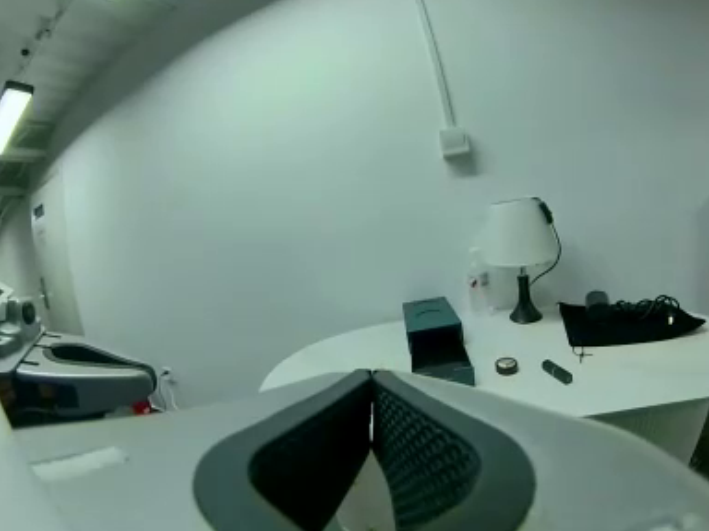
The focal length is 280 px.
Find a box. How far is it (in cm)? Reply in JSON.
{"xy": [434, 338], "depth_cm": 71.0}
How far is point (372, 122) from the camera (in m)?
0.944
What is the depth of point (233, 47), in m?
1.068
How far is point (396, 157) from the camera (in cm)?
93.6
